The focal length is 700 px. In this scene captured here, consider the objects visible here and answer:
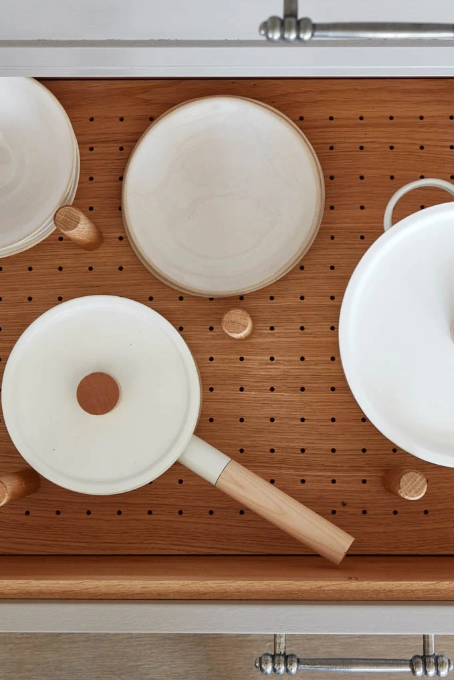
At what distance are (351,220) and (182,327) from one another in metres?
0.25

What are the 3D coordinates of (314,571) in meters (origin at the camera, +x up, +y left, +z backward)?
(-0.24, -0.09, -0.76)

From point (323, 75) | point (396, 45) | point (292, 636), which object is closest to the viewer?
point (396, 45)

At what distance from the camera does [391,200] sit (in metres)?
0.67

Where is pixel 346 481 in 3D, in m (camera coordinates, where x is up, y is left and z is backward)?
(-0.17, -0.14, -0.84)

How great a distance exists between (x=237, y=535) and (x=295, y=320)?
0.26 metres

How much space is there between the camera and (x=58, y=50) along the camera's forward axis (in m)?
0.73

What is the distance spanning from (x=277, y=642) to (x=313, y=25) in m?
0.79

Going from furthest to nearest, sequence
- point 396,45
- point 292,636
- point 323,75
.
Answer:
point 292,636 → point 323,75 → point 396,45

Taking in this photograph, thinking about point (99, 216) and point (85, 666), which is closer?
point (99, 216)

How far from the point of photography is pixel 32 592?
715 mm

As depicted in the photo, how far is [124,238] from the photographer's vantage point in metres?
0.87

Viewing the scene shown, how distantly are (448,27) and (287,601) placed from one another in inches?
20.7

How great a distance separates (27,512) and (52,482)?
54 mm

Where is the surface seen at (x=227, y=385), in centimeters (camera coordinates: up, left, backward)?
(-5, 0, -85)

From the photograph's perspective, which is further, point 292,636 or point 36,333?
point 292,636

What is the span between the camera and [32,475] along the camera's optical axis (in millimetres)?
821

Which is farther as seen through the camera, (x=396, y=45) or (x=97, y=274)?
(x=97, y=274)

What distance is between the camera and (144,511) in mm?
849

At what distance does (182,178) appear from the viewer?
854mm

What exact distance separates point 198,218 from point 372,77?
283 millimetres

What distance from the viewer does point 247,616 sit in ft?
2.23

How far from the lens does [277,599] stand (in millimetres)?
690
